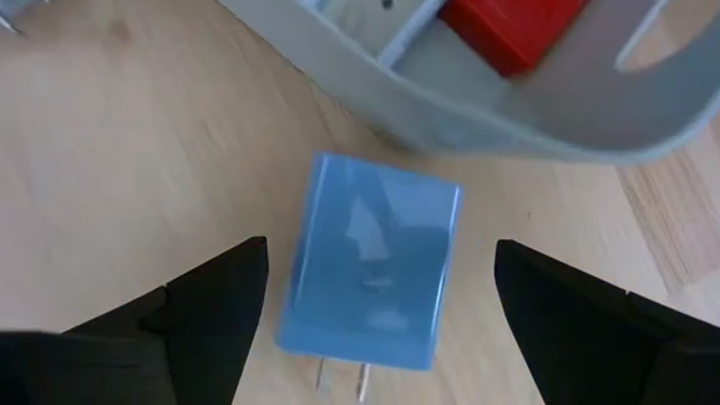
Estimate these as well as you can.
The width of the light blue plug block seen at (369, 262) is 4.4 cm.
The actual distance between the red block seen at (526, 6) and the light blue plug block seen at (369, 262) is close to 9.8 cm.
